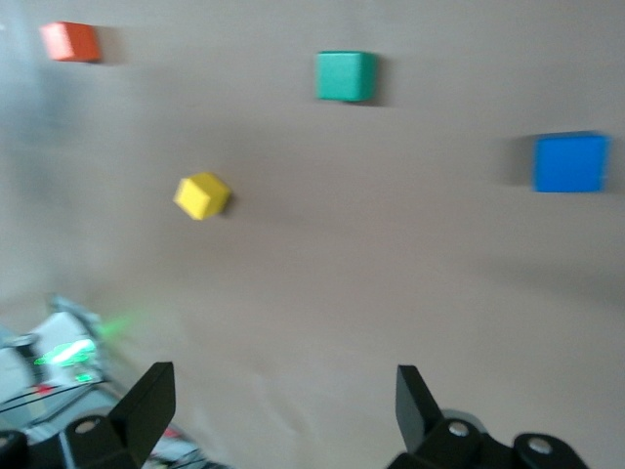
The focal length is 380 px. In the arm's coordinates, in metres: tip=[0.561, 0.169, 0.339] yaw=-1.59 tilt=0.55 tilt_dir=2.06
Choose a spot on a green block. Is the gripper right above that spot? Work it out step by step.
Green block: pixel (346, 72)
Where the gripper would land: (439, 191)
Gap right in the image ≈ -0.098 m
Gap up in the image ≈ 0.130 m
Image right, in the arm's axes = (cos(yaw), sin(yaw)) = (cos(-1.59), sin(-1.59)) = (-0.019, -1.000)
Image up, in the arm's axes = (-sin(yaw), cos(yaw)) = (1.000, -0.019)
Move = gap right × image right + gap up × image up = -0.098 × (-0.019, -1.000) + 0.130 × (1.000, -0.019) = (0.132, 0.096) m
New position = tip + move = (0.561, 0.169) + (0.132, 0.096) = (0.693, 0.265) m
Distance to move = √(0.132² + 0.096²) = 0.163 m
Lined up (within 0.02 m)? 0.163 ≥ 0.02, so no
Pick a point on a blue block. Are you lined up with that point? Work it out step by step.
Blue block: pixel (569, 165)
Where the gripper would land: (439, 191)
Gap right in the image ≈ 0.118 m
Gap up in the image ≈ 0.048 m
Image right, in the arm's axes = (cos(yaw), sin(yaw)) = (cos(-1.59), sin(-1.59)) = (-0.019, -1.000)
Image up, in the arm's axes = (-sin(yaw), cos(yaw)) = (1.000, -0.019)
Move = gap right × image right + gap up × image up = 0.118 × (-0.019, -1.000) + 0.048 × (1.000, -0.019) = (0.046, -0.119) m
New position = tip + move = (0.561, 0.169) + (0.046, -0.119) = (0.607, 0.050) m
Distance to move = √(0.046² + (-0.119)²) = 0.128 m
Lined up (within 0.02 m)? 0.128 ≥ 0.02, so no
